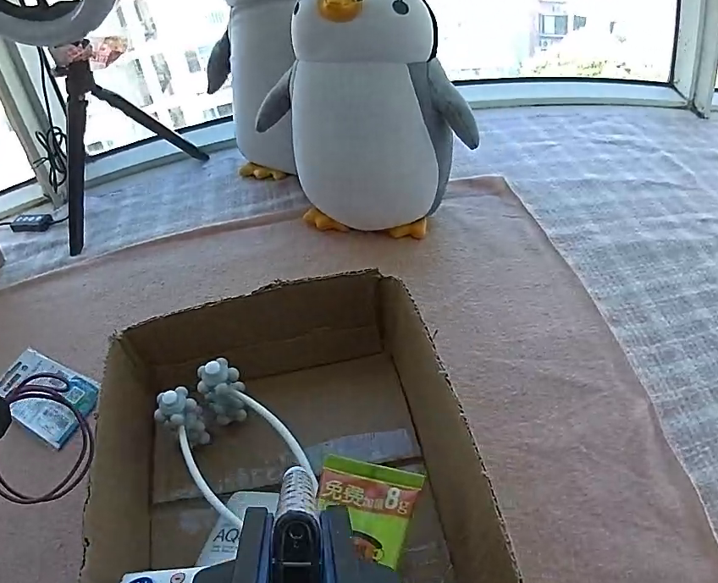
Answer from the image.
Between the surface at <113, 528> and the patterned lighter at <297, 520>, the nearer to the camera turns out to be the patterned lighter at <297, 520>.
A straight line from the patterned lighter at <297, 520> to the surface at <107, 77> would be 60.3 cm long.
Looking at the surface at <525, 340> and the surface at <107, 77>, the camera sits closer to the surface at <525, 340>.
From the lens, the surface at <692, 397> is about 28.9 cm away.
